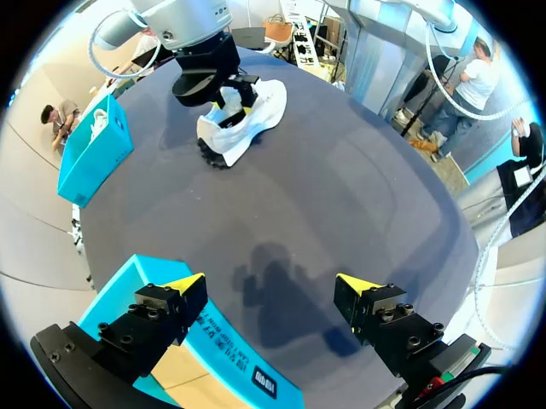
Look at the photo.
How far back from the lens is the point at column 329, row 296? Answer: about 29 cm
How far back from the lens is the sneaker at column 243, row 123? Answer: about 33 cm
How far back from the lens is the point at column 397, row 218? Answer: about 33 cm
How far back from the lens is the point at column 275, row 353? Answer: about 25 cm
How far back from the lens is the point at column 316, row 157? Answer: about 38 cm
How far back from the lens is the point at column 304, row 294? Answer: about 29 cm
